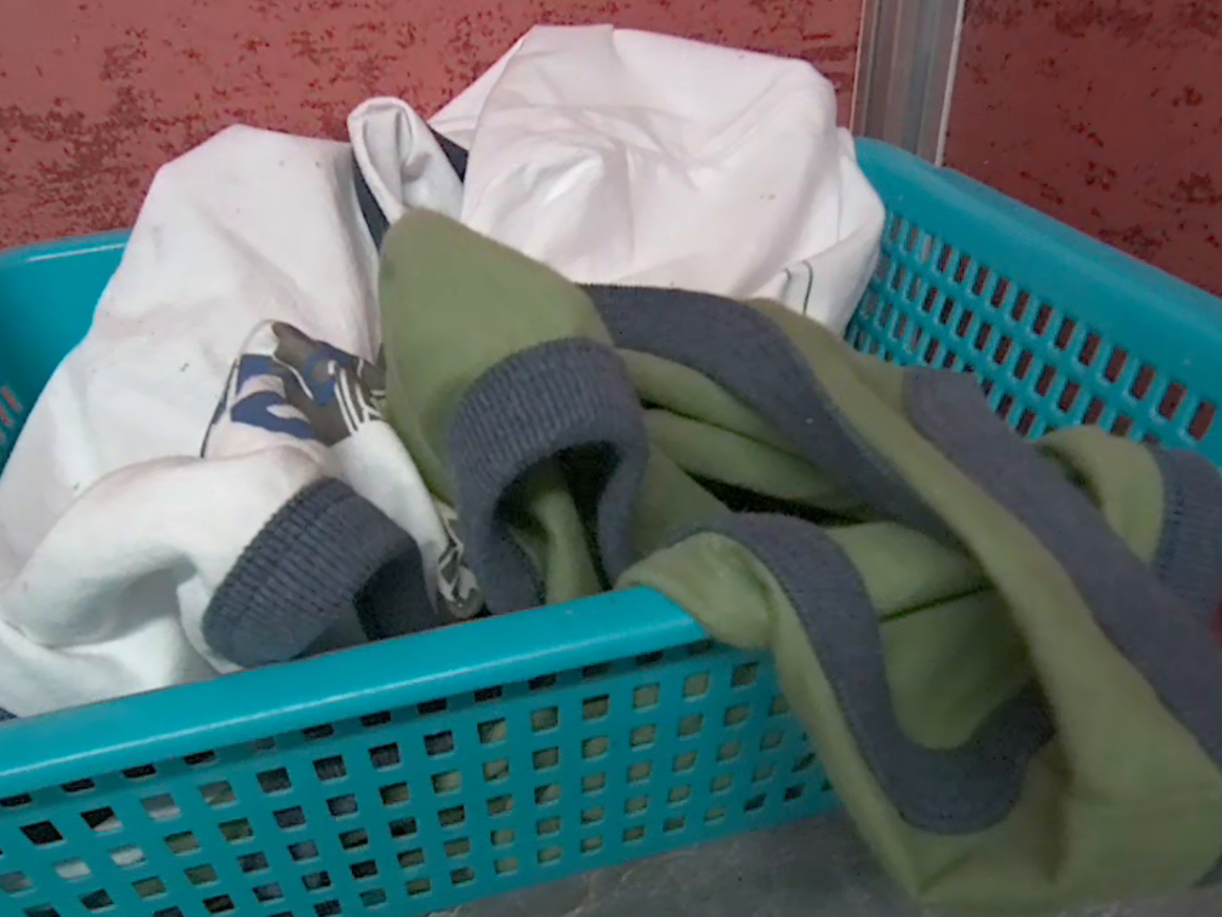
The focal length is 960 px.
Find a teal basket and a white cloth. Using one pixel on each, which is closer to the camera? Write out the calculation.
Teal basket: at (133, 842), depth: about 18.1 cm
White cloth: at (665, 164), depth: about 33.8 cm
Comparison: 18.1 < 33.8
Answer: teal basket
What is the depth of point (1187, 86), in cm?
31.6
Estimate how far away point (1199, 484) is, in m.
0.171
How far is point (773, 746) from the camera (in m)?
0.219
